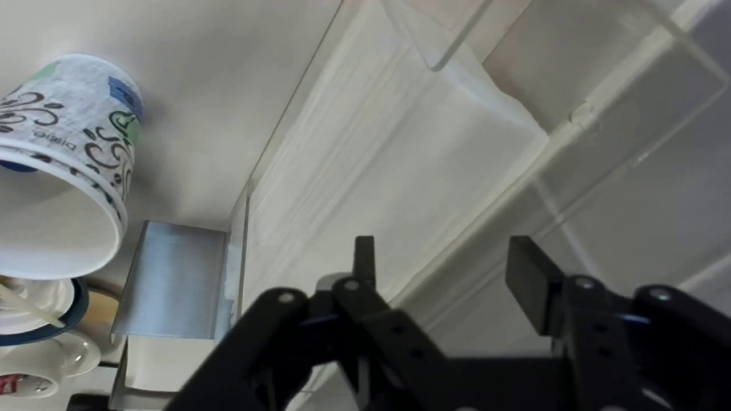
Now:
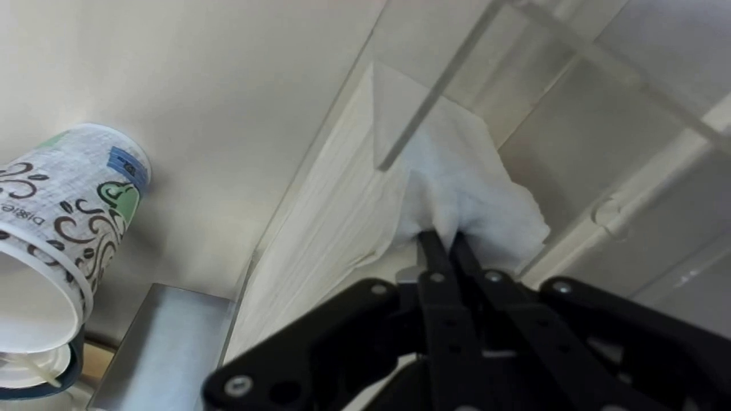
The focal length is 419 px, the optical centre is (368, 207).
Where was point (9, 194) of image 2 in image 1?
[34, 121]
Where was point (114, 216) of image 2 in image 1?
[128, 144]
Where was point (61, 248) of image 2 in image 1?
[97, 171]
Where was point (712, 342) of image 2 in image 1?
on the gripper
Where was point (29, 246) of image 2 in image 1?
[72, 169]
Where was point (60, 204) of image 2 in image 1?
[84, 131]
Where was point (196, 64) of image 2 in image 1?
out of view
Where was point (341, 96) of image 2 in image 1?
[337, 20]
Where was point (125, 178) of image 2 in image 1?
[128, 108]
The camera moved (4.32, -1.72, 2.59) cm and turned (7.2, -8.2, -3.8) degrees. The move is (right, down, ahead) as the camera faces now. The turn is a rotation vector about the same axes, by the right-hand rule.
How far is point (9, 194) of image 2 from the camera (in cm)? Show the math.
Same point in image 1: (34, 121)
Lens distortion: small
Without the rotation = (34, 121) rotated by (-7.2, 8.2, 3.8) degrees = (132, 163)
Disparity in x = 132 - 9 = 123 px
Pixels from centre = 132 - 368 = -236 px
Depth = (focal length * move right - pixels from centre * move ahead) / disparity = (419 * 4.32 - (-236) * 2.59) / 123 = (1810.08 - (-611.24)) / 123 = 2421.32 / 123 = 19.7 cm
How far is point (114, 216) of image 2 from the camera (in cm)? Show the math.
Same point in image 1: (128, 144)
Lens distortion: small
Without the rotation = (128, 144) rotated by (-7.2, 8.2, 3.8) degrees = (207, 187)
Disparity in x = 207 - 114 = 93 px
Pixels from centre = 207 - 368 = -161 px
Depth = (focal length * move right - pixels from centre * move ahead) / disparity = (419 * 4.32 - (-161) * 2.59) / 93 = (1810.08 - (-416.99)) / 93 = 2227.07 / 93 = 23.9 cm
